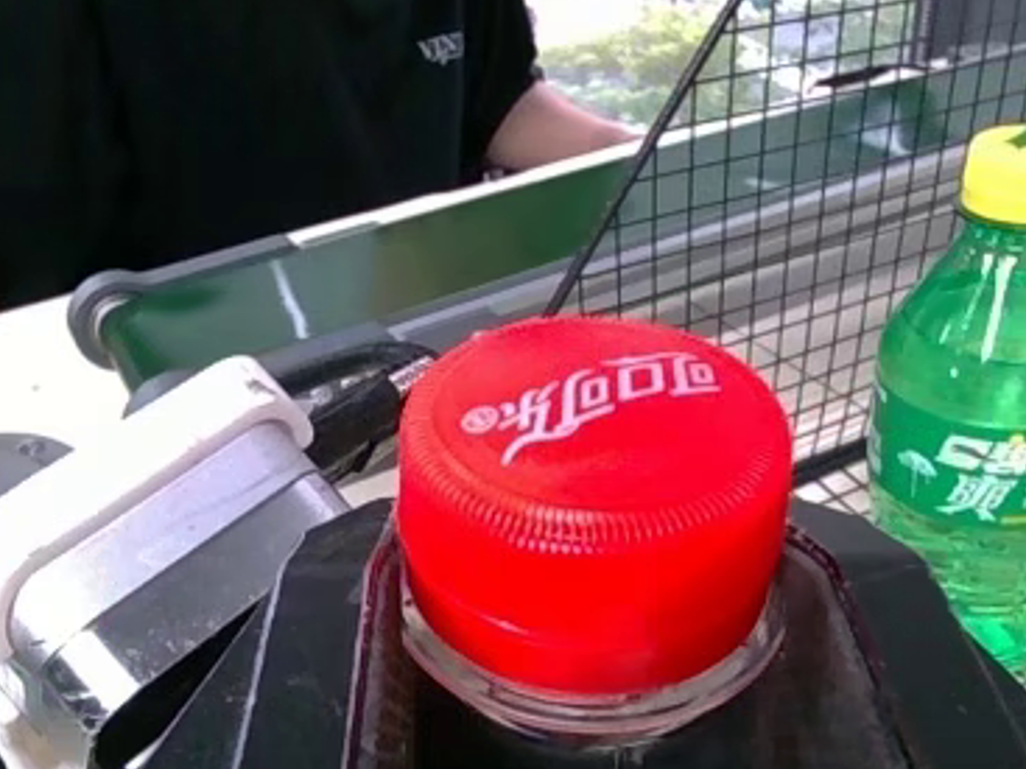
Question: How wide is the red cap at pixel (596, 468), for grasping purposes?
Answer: 25 mm.

